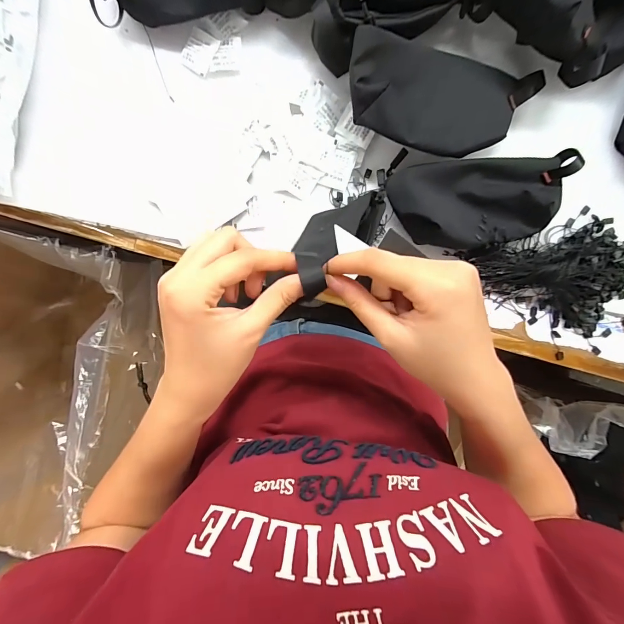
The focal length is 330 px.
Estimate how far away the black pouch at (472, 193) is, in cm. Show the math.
Edges: (385, 183), (584, 165)
Actual size ≈ 22.1 cm
Size in pixels = sqrt((584 - 385)^2 + (183 - 165)^2) = 200 px
Distance = focal length * actual size / size in pixels = 330 * 22.1 / 200 = 36.5 cm
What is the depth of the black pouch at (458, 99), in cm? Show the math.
Edges: (354, 34), (544, 86)
Actual size ≈ 20.5 cm
Size in pixels = sqrt((544 - 354)^2 + (86 - 34)^2) = 197 px
Distance = focal length * actual size / size in pixels = 330 * 20.5 / 197 = 34.3 cm
